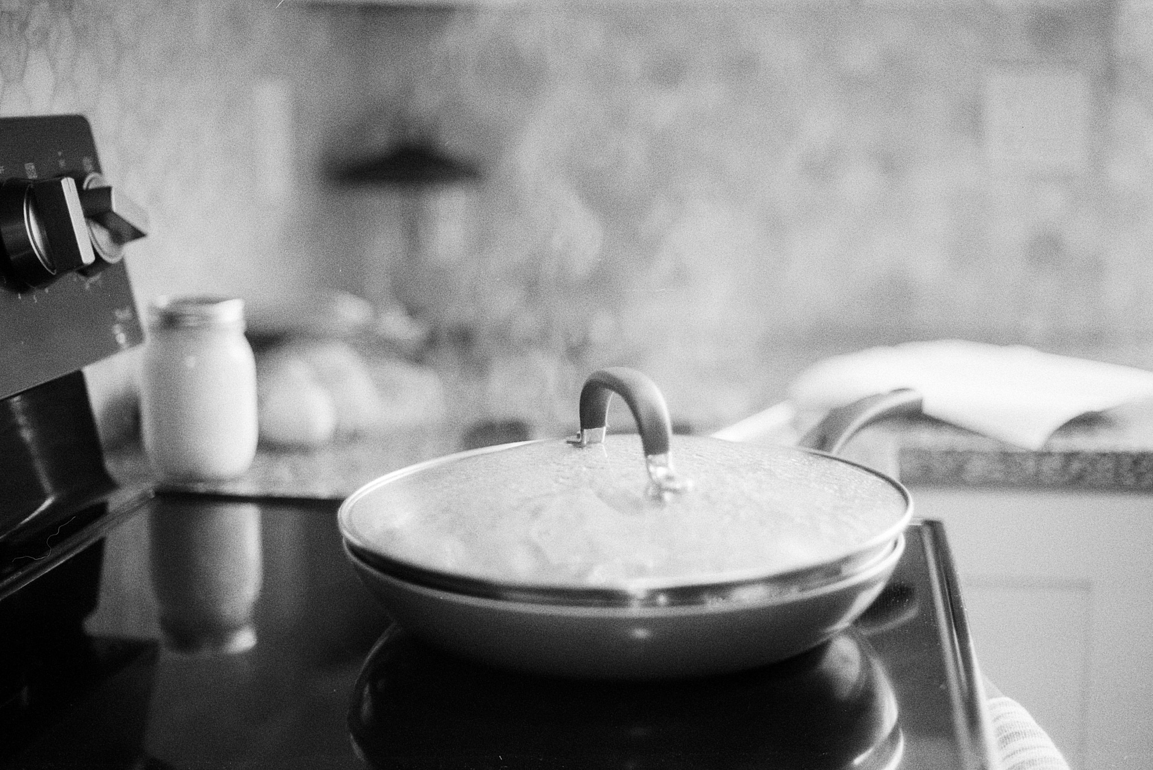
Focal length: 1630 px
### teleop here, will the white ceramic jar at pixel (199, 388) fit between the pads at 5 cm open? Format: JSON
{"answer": false}

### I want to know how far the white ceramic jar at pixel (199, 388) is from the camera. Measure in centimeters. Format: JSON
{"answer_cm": 143.3}

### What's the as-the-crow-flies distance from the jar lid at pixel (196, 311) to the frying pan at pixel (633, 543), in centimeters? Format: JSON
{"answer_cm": 65.3}

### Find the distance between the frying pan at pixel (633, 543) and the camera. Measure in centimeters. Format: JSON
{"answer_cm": 88.9}

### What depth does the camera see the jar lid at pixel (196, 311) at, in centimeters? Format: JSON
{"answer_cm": 141.3}

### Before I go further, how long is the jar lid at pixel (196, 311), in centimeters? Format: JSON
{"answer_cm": 8.2}

